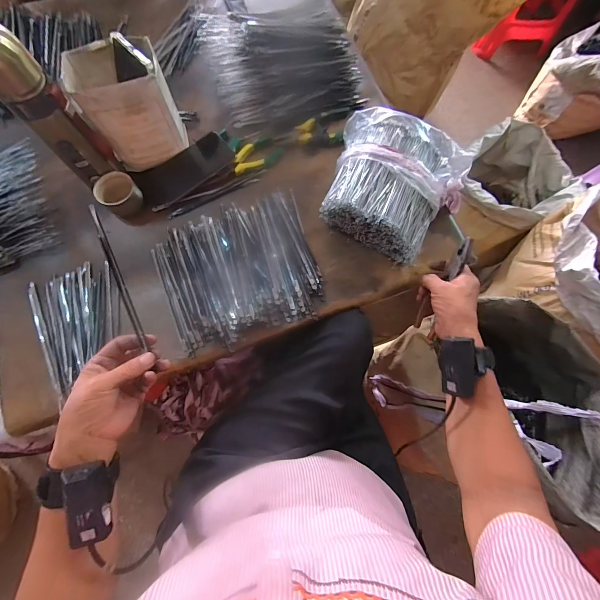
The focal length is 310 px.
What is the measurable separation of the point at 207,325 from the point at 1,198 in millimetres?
383

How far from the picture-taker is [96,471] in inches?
11.00

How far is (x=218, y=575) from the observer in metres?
0.237

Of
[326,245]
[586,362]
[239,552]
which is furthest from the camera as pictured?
[586,362]

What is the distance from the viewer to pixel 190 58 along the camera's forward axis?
0.628 m

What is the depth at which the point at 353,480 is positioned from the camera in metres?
0.413

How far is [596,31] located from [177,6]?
144.1cm

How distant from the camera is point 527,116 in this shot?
134.1cm

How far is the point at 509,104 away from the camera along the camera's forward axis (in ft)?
5.093

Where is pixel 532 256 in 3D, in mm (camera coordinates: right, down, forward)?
(517, -98, 683)

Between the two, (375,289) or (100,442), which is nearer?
(100,442)

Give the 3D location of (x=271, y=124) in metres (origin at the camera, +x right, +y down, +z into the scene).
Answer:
(-0.051, -0.322, 0.571)

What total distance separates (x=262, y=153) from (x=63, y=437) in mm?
508

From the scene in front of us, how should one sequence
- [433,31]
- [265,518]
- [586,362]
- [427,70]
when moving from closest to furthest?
1. [265,518]
2. [586,362]
3. [433,31]
4. [427,70]

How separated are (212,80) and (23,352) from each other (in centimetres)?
57.1

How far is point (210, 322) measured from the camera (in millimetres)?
472

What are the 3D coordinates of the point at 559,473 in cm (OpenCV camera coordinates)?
(50.9, 33.9, 59.6)

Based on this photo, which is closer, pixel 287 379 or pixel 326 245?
pixel 287 379

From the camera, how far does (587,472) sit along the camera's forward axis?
563mm

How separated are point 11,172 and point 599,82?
5.597 feet

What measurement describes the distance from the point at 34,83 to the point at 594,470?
101.3cm

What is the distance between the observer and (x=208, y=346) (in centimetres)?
47.7
